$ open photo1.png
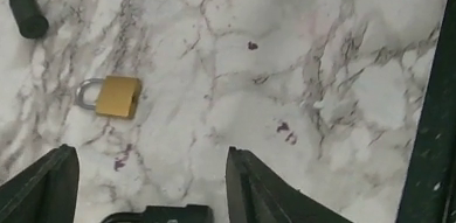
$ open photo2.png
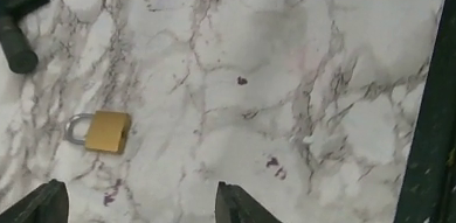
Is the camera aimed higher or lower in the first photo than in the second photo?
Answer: lower
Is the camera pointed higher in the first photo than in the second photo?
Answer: no
